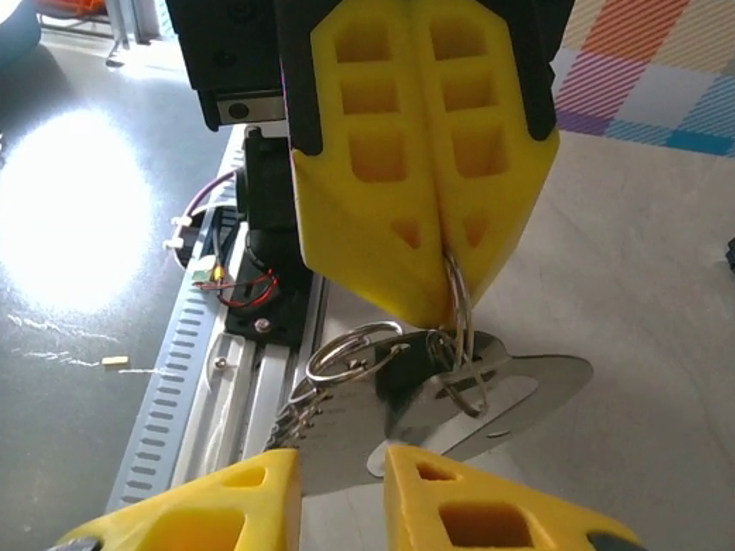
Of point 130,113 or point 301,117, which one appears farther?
point 130,113

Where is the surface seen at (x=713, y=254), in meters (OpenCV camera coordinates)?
(0.380, -0.023, 0.630)

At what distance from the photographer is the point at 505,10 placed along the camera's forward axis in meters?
0.110

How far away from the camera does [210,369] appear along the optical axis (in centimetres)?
46.5

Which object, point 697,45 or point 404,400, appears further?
point 697,45

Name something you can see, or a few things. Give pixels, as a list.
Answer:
- thin keyring (459, 295)

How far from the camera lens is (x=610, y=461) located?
47.6 cm

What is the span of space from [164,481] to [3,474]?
4.63 inches

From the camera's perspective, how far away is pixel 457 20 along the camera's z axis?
0.108 meters

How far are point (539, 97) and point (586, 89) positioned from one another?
2.327ft

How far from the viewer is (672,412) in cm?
51.1

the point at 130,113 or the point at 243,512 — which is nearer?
the point at 243,512

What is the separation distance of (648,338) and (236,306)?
39.5 cm

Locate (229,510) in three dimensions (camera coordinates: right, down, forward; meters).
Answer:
(-0.018, 0.031, 0.071)

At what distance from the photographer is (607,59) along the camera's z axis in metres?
0.696

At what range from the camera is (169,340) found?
474 millimetres

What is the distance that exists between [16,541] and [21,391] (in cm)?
11.4

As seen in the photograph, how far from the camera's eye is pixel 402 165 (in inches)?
4.03
